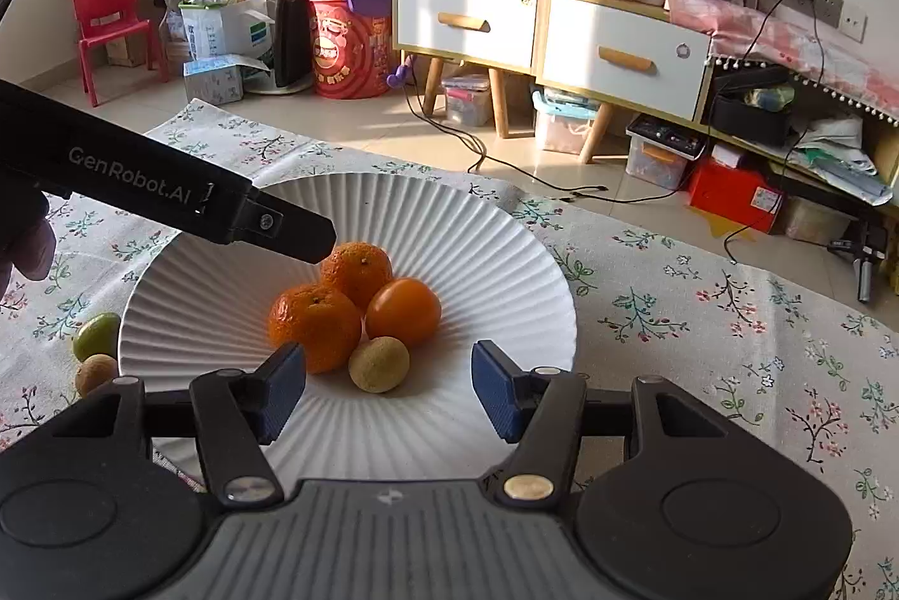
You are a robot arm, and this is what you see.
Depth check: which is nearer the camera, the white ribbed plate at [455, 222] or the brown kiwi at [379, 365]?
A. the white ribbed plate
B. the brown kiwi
B.
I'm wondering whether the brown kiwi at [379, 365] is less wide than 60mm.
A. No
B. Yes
B.
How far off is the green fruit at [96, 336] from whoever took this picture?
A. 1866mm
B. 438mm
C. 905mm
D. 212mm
D.
